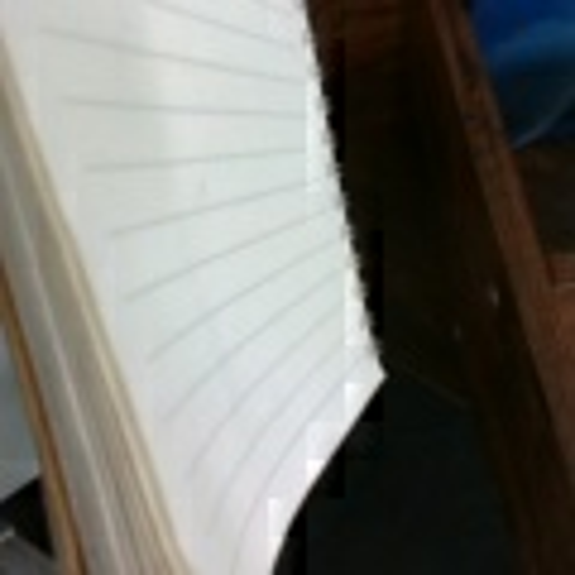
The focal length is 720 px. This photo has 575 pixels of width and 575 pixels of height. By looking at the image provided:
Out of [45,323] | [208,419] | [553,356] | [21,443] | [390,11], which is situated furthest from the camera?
[21,443]

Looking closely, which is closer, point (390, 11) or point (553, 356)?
point (553, 356)

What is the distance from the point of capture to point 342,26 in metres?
0.309

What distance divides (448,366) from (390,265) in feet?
0.202

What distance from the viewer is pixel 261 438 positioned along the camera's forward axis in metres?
0.125

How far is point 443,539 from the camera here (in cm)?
64.7

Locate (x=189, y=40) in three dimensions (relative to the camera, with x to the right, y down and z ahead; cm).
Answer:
(-2.0, -4.5, 12.3)

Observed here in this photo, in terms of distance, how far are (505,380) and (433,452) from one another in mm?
389

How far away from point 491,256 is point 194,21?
0.510ft

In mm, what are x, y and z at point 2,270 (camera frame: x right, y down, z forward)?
(-34, -4, 81)

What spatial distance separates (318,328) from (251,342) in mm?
39

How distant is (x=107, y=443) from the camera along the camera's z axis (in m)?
0.083

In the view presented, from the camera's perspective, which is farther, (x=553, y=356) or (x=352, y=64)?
(x=352, y=64)

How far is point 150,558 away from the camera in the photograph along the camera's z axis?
8.5cm

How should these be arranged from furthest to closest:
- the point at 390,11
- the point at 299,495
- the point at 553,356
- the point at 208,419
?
the point at 390,11 → the point at 553,356 → the point at 299,495 → the point at 208,419

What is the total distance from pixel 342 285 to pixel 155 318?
0.098 meters

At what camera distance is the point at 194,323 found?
10.7 centimetres

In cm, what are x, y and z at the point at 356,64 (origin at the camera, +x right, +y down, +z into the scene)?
(2.1, -11.4, 33.8)

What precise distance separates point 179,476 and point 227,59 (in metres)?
0.082

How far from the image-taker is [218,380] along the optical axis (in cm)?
11.2

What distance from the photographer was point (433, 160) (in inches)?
12.34

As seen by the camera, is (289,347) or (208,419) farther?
(289,347)

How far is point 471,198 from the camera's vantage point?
261mm
